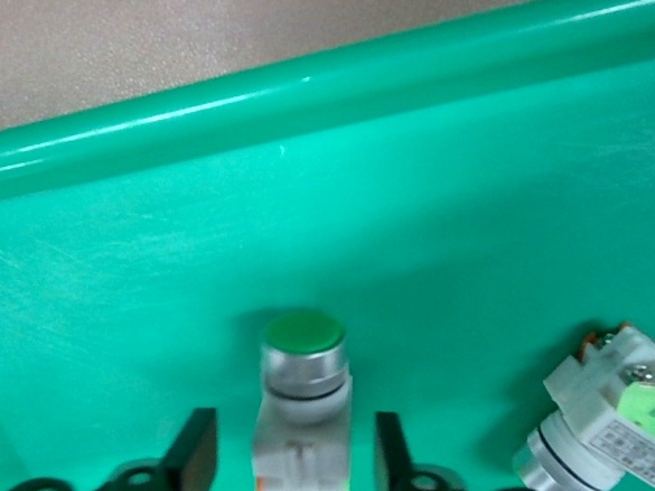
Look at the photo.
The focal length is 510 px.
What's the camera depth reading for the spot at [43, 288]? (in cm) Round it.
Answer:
17 cm.
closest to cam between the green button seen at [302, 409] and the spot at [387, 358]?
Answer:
The green button seen at [302, 409].
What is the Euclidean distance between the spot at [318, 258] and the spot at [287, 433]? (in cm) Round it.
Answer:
6 cm.
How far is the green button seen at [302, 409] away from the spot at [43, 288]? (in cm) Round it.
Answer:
10 cm.
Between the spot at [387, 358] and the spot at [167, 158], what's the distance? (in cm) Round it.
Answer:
10 cm.
